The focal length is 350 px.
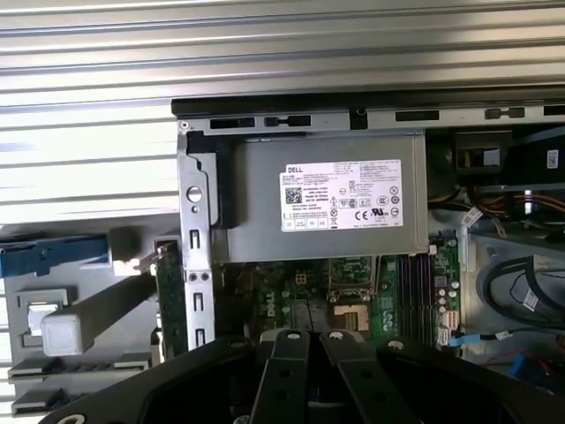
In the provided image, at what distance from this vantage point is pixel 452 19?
0.365 meters

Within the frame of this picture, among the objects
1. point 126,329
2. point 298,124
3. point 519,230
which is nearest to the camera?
point 298,124

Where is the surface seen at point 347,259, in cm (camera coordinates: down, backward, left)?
(4.5, -36.7, -6.7)

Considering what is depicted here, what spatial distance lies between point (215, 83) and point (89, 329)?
0.263 metres

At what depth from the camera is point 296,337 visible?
11.8 cm

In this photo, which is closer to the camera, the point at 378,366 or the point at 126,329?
the point at 378,366

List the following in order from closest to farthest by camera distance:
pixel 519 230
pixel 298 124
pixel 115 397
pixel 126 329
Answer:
1. pixel 115 397
2. pixel 298 124
3. pixel 519 230
4. pixel 126 329

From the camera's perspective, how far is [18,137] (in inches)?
14.67

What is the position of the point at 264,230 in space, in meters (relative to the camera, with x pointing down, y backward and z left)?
(0.009, -0.223, 0.012)

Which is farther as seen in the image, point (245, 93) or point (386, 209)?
point (245, 93)

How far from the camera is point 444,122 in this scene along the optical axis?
21.1 cm

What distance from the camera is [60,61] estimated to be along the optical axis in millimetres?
368

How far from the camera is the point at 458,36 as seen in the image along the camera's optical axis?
1.201 ft

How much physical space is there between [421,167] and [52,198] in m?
0.373

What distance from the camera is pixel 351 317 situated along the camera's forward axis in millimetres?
370

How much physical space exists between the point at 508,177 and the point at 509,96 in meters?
0.095

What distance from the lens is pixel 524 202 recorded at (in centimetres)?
35.0

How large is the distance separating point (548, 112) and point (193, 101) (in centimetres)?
21.7

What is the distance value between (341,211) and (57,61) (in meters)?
0.353

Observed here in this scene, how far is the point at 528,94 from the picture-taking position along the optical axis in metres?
0.211

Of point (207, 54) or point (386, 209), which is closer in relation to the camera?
point (386, 209)

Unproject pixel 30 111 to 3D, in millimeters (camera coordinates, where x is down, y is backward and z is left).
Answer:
(-112, -371, 272)

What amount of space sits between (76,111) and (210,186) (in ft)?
0.855
